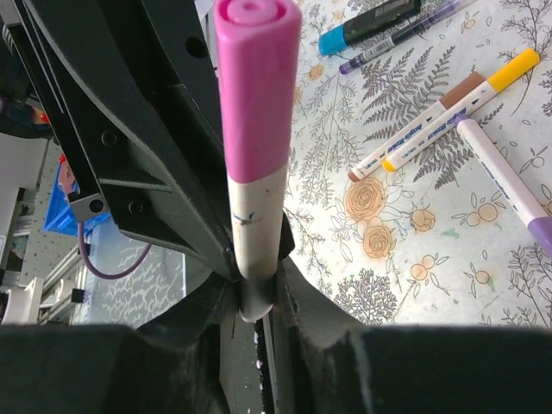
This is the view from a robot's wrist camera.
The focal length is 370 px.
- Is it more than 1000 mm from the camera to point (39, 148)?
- yes
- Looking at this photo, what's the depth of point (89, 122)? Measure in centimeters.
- approximately 13.8 cm
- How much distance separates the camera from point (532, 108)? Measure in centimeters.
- approximately 25.1 cm
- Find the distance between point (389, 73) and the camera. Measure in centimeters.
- approximately 34.4 cm
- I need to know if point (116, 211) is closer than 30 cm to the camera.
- yes
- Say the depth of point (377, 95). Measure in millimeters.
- approximately 347 mm
